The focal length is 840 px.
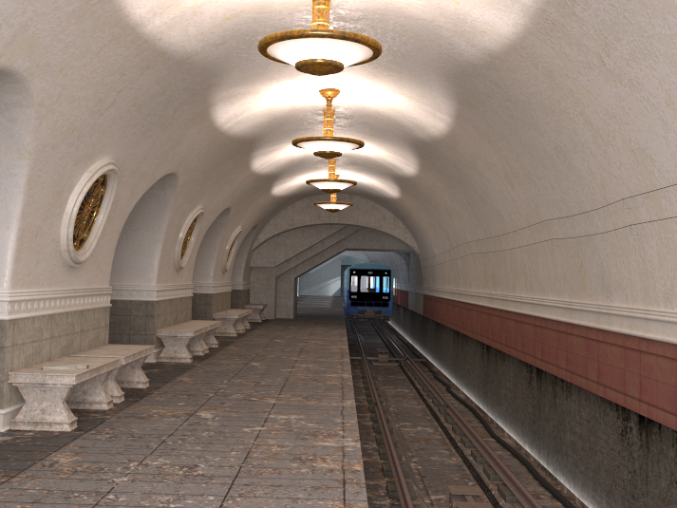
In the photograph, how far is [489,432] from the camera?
13556 millimetres

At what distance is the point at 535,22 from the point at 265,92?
5183 millimetres

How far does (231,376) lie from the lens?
11.8 meters

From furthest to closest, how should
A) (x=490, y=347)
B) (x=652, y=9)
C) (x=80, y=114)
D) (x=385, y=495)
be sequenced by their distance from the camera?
(x=490, y=347) → (x=385, y=495) → (x=80, y=114) → (x=652, y=9)

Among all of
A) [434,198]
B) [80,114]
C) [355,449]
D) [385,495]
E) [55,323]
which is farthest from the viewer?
[434,198]

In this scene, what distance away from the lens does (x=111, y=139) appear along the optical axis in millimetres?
8728

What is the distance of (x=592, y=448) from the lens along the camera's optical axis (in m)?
9.22

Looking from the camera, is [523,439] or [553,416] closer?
[553,416]

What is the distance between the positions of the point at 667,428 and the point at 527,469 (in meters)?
4.26

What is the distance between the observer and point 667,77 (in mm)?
5639

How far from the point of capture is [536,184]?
9.97 m

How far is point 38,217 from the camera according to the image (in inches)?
307

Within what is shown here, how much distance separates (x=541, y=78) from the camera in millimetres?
7565

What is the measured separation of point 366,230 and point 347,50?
21.9 metres

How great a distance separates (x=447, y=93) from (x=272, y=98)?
107 inches

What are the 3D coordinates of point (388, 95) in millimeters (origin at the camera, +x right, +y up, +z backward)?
(683, 2157, -11403)

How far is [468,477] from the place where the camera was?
11.2 meters

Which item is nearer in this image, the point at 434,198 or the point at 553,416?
the point at 553,416

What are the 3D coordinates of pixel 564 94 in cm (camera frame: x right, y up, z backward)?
(199, 141, -742)

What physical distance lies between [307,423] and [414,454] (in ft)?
15.5

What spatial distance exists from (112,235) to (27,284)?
2.65 metres

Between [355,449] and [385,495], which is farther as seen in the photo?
[385,495]

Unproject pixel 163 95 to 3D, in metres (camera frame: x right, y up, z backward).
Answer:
(-1.89, 1.71, -9.01)
